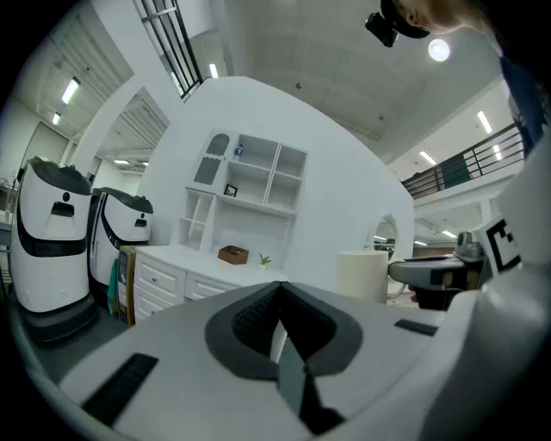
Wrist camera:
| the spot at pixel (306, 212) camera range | 1.326 metres |
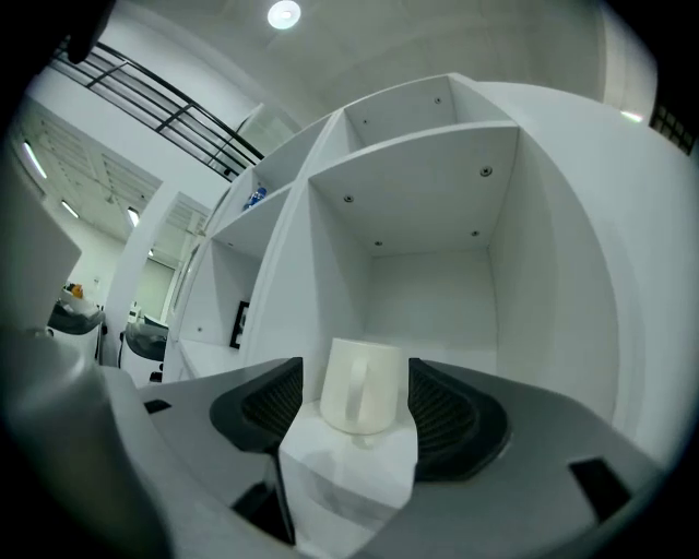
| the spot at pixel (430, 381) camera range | 0.067 metres |
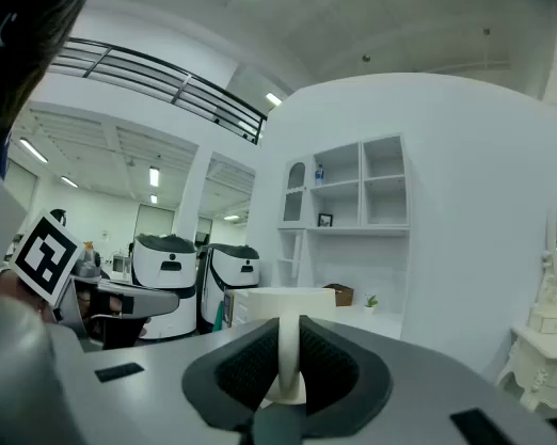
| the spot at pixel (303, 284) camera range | 1.147 metres |
